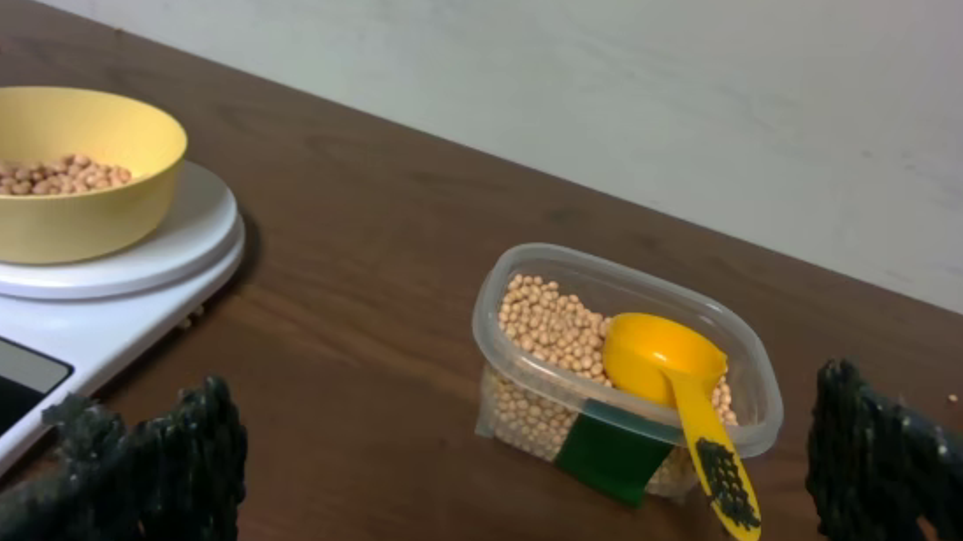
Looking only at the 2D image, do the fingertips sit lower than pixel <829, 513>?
No.
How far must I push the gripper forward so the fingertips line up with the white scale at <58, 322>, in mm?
Approximately 149 mm.
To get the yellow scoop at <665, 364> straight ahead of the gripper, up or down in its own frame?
Down.
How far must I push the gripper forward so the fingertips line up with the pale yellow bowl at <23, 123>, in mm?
Approximately 234 mm.
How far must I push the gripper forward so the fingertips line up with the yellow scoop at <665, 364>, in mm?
Approximately 165 mm.
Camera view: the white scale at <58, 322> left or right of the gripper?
Left.
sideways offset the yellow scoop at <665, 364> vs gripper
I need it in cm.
Right by 7.4 cm.
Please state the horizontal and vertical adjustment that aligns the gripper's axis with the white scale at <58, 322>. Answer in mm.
Left by 214 mm; down by 76 mm.
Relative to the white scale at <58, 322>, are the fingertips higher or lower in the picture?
Lower.
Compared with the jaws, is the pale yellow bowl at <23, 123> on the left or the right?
Left.
